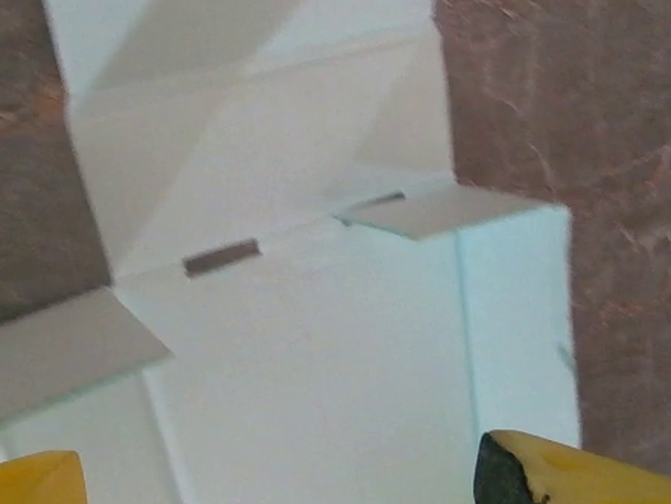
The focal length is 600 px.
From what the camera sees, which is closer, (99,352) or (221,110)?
(99,352)

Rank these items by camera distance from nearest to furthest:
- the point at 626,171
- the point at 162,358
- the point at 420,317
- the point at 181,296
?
1. the point at 162,358
2. the point at 181,296
3. the point at 420,317
4. the point at 626,171

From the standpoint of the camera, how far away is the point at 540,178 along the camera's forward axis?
19.6 centimetres

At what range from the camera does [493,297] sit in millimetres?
188

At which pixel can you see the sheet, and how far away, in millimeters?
(294, 378), 170 millimeters

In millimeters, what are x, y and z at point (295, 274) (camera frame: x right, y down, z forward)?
(-11, 6, 163)

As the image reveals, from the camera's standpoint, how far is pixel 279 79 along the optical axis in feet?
0.485

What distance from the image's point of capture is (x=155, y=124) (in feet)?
0.447

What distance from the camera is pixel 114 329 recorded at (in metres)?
0.120

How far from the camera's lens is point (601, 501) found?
0.073 metres

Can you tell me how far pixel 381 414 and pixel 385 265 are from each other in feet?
0.157

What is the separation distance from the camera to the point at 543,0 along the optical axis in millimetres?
179

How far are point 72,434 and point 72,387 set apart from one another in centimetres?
5.6

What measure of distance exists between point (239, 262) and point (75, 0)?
0.238 ft

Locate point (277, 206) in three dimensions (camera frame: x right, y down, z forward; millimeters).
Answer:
(-15, -12, 156)

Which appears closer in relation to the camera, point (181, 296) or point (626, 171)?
point (181, 296)

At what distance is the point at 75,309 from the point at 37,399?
4.0 cm

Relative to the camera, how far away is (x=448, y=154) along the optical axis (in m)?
0.177
